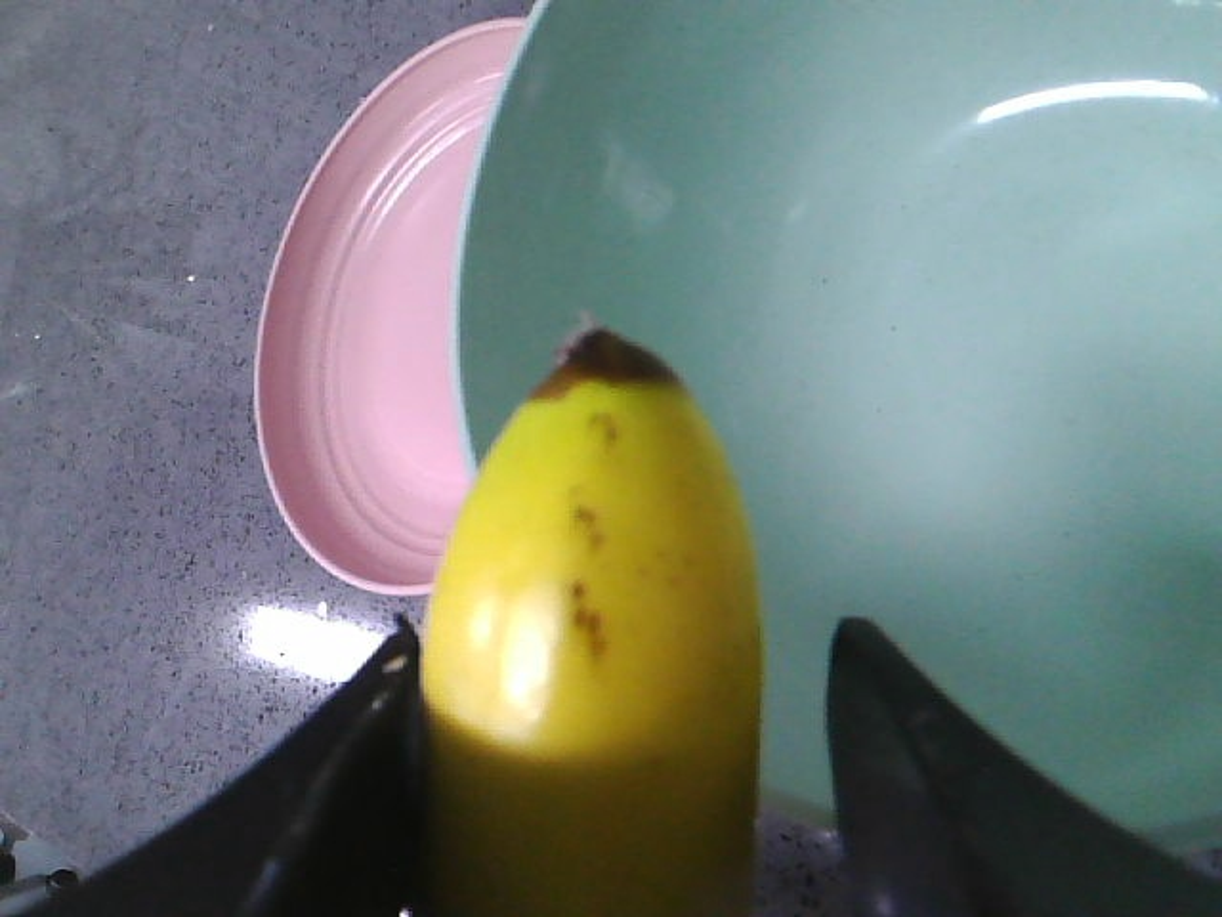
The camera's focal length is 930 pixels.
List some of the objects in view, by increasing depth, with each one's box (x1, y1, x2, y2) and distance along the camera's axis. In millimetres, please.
- green bowl: [458, 0, 1222, 846], 235 mm
- pink plate: [256, 19, 523, 594], 364 mm

